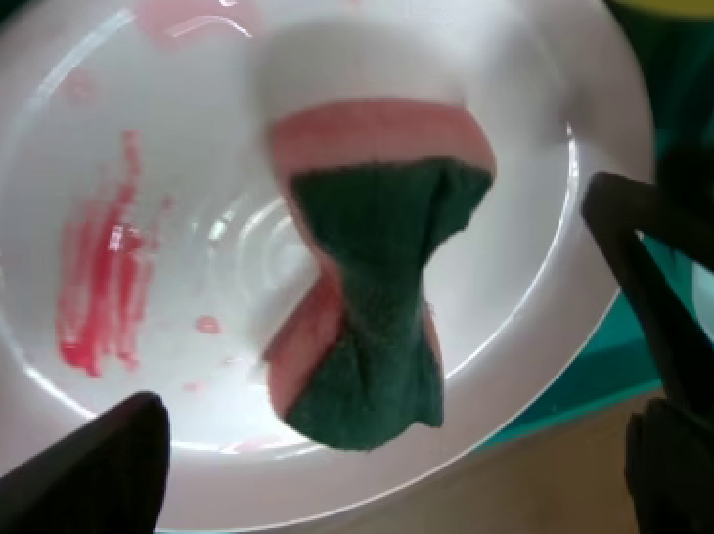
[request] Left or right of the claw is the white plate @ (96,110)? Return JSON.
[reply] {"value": "left"}
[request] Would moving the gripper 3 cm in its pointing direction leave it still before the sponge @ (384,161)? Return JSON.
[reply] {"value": true}
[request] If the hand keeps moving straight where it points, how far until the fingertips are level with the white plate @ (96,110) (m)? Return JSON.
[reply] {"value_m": 0.059}
